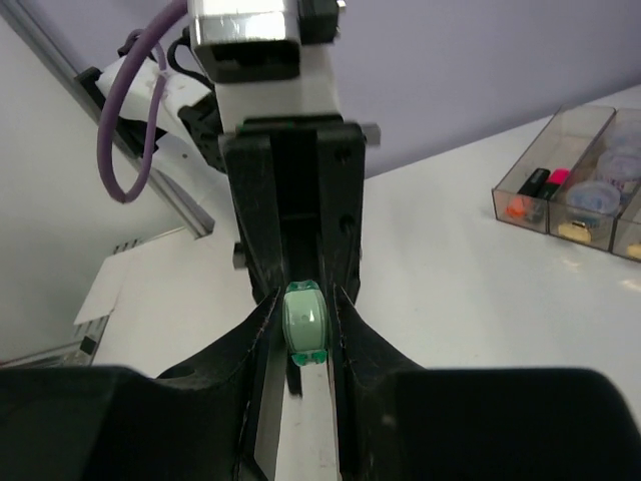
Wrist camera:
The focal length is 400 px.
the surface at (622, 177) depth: 51 centimeters
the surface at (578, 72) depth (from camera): 68 centimeters
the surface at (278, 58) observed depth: 16 centimeters
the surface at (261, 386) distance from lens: 7 centimeters
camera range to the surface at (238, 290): 72 centimeters
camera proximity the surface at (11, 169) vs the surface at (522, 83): the surface at (522, 83)
